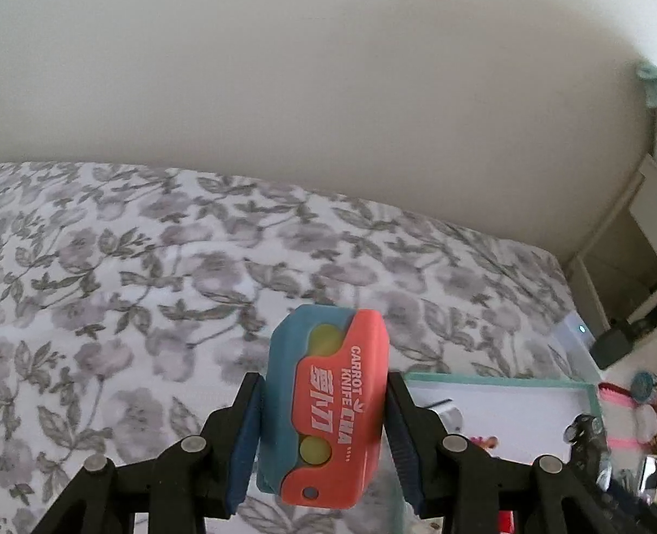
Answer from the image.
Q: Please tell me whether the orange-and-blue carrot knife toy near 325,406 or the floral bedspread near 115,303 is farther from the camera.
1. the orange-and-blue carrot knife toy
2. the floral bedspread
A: 2. the floral bedspread
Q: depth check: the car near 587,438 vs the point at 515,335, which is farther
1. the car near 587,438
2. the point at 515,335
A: 2. the point at 515,335
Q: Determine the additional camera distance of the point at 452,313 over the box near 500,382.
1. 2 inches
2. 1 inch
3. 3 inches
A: 3. 3 inches
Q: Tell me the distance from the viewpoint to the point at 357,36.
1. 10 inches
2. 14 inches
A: 2. 14 inches
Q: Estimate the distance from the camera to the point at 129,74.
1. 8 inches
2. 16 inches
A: 2. 16 inches
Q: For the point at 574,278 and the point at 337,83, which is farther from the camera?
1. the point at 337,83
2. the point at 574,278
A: 2. the point at 574,278
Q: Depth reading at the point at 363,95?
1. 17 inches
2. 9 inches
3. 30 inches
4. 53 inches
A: 1. 17 inches
